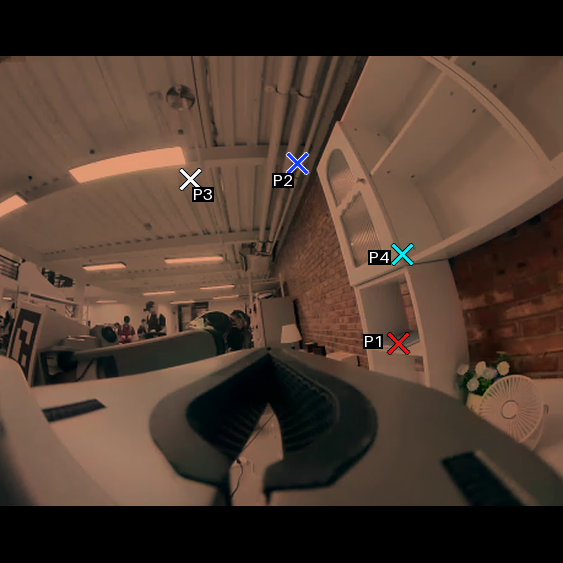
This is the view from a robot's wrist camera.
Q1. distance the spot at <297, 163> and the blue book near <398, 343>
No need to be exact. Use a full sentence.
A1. The direct distance between the spot at <297, 163> and the blue book near <398, 343> works out to 6 feet.

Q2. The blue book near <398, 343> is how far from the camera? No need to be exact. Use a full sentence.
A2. Seen from the camera, the blue book near <398, 343> lies at a depth of 2 feet.

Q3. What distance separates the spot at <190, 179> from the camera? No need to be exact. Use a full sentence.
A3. Measured from the camera, the spot at <190, 179> is 6 feet away.

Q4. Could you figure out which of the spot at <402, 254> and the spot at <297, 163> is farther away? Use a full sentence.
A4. Of the spot at <402, 254> and the spot at <297, 163>, the more remote from the camera is the spot at <297, 163>.

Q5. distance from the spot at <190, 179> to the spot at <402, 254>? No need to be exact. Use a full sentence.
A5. Measured point to point, the spot at <190, 179> and the spot at <402, 254> are 8 feet apart.

